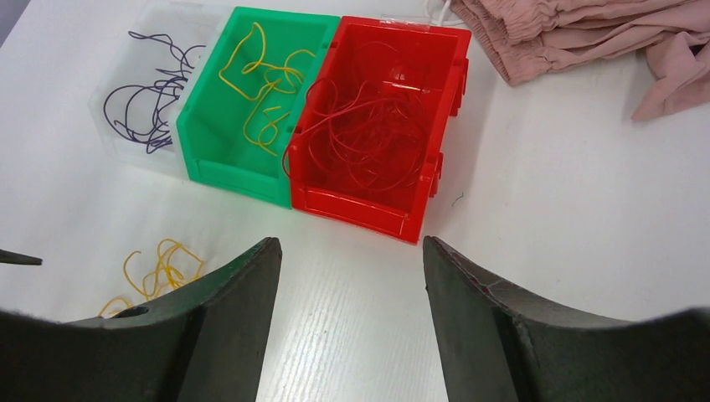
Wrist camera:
Right or left: which direction should I push the green box at (210, 146) to widen its gap from the photo's centre line? Left.
To put the green box at (210, 146) dead centre, is aiming the camera a bit more to the right the correct fix? No.
